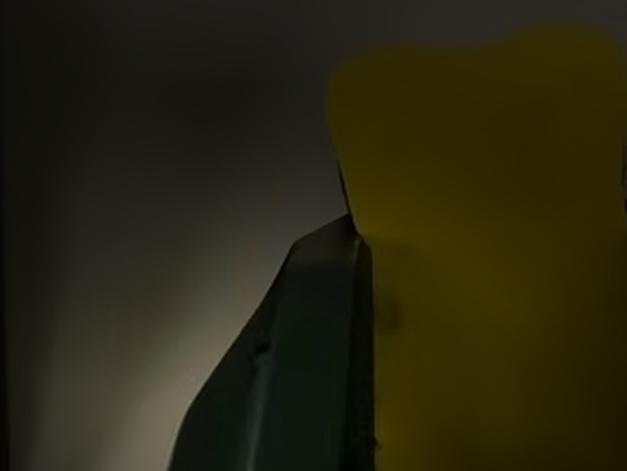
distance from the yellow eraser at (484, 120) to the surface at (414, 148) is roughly 0.8 centimeters
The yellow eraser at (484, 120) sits 9.1 centimeters from the camera.
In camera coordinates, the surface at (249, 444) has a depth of 6.7 centimeters.
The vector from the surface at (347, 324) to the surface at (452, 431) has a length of 1.7 centimeters.
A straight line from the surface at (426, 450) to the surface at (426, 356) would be 0.9 centimeters long.
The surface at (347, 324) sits 7.6 centimeters from the camera.
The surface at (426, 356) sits 8.5 centimeters from the camera.
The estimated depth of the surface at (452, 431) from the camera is 8.3 centimeters.
